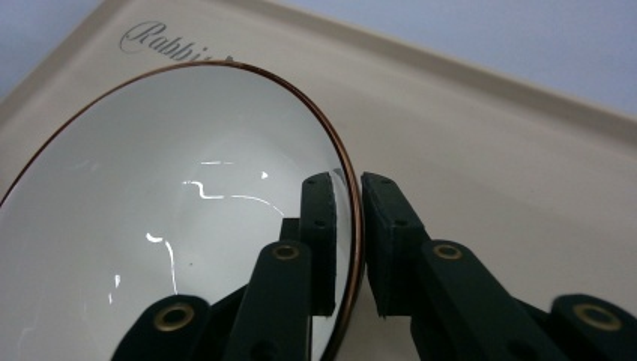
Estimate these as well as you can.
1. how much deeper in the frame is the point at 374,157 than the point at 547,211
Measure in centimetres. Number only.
2.6
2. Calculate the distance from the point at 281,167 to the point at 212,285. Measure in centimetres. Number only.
5.7
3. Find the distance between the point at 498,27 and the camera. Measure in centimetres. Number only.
16.0
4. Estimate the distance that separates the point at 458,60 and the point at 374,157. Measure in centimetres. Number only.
5.7
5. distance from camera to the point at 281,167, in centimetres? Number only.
12.5
